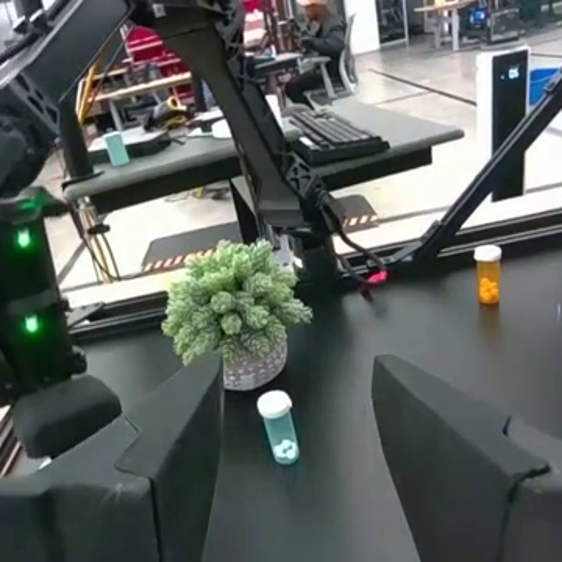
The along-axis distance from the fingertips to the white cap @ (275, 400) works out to 281 millimetres.
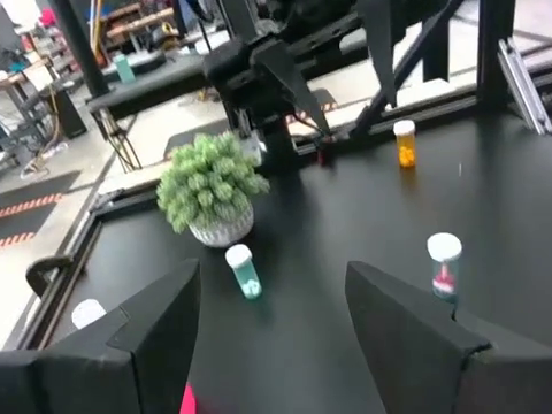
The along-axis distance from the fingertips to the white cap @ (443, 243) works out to 222 millimetres.
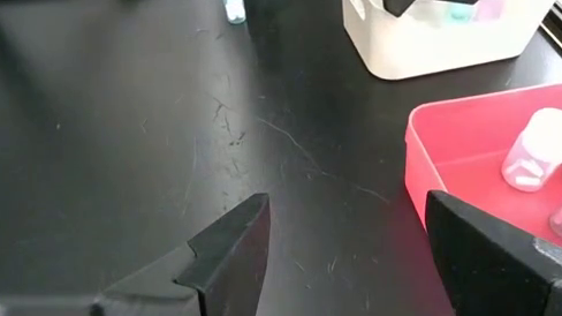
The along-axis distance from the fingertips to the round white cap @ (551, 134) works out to 146 millimetres.
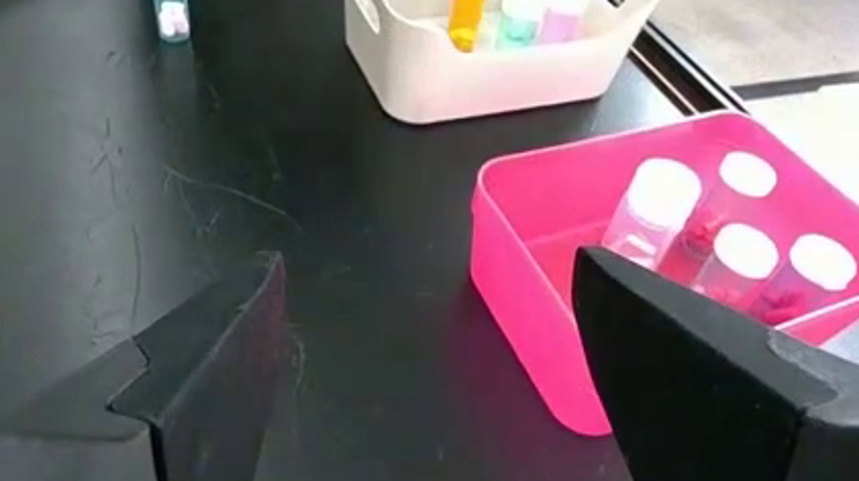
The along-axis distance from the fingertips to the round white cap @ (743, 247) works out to 179 millimetres.
